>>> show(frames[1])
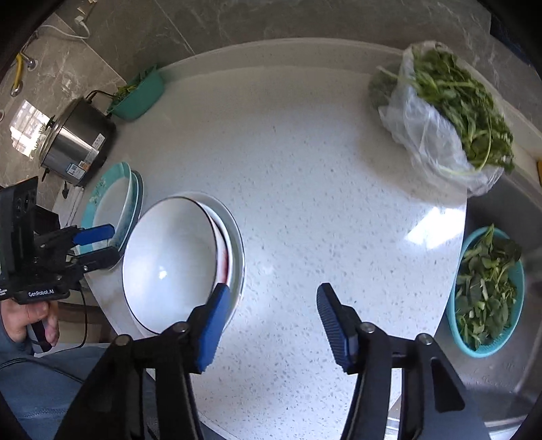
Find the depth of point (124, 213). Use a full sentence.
The camera sees point (124, 213) at a depth of 10 inches.
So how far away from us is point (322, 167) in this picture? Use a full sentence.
Measured from the camera, point (322, 167) is 9 inches away.
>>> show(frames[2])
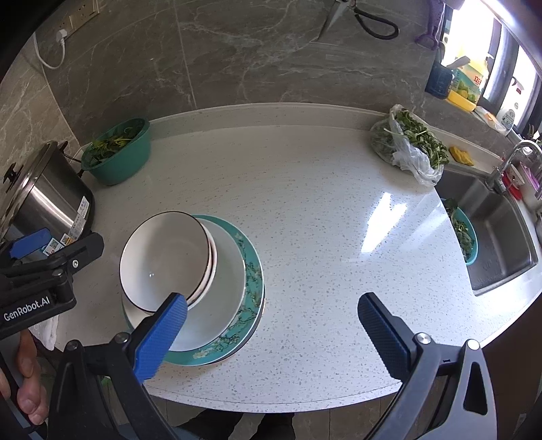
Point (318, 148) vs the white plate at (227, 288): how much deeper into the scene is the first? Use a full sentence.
The extra depth of point (318, 148) over the white plate at (227, 288) is 10 inches.
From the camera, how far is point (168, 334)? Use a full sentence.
Point (168, 334) has a depth from the camera of 3 inches.
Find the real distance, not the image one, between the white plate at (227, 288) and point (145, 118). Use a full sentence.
A straight line from the white plate at (227, 288) to point (145, 118) would be 20 inches long.
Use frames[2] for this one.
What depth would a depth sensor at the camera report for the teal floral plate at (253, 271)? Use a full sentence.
The distance from the camera to the teal floral plate at (253, 271) is 11 inches.
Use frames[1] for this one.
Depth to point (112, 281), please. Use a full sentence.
Point (112, 281) has a depth from the camera of 11 inches.
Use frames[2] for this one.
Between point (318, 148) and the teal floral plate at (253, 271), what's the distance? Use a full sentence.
As the crow flies, point (318, 148) to the teal floral plate at (253, 271) is 14 inches.
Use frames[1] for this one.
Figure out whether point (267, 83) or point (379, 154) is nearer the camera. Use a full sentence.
Looking at point (379, 154) and point (267, 83), what sits nearer the lens is point (379, 154).
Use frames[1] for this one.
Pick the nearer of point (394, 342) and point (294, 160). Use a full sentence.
Between point (394, 342) and point (294, 160), the one more in the foreground is point (394, 342).
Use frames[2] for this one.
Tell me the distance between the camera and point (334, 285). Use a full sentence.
Looking through the camera, point (334, 285) is about 12 inches away.
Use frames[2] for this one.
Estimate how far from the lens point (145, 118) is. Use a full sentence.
The camera's distance to point (145, 118) comes out to 17 inches.
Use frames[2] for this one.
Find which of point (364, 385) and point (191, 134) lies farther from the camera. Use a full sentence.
As for point (364, 385) and point (191, 134), the farther away is point (191, 134).
